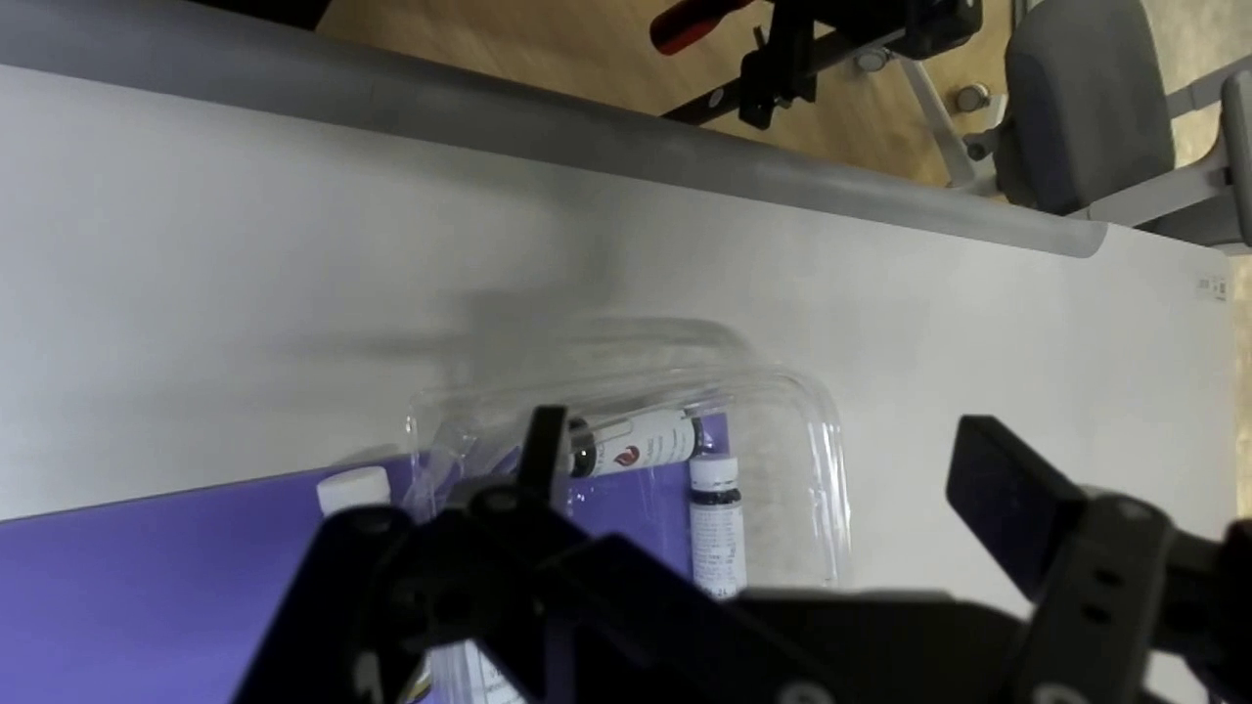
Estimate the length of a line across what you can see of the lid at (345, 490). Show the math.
Real size ≈ 2.2 cm
Endpoints: (318, 496), (388, 483)
Apparent size = √((388 − 318)² + (496 − 483)²) = 71 px
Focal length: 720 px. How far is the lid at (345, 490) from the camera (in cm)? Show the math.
Distance = focal length × real size / apparent size = 720 × 2.2 / 71 = 22.3 cm
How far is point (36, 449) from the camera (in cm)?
20.1
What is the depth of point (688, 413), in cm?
31.2
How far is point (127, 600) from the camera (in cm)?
21.2
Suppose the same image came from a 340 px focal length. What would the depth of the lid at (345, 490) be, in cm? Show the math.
Distance = focal length × real size / apparent size = 340 × 2.2 / 71 = 10.5 cm
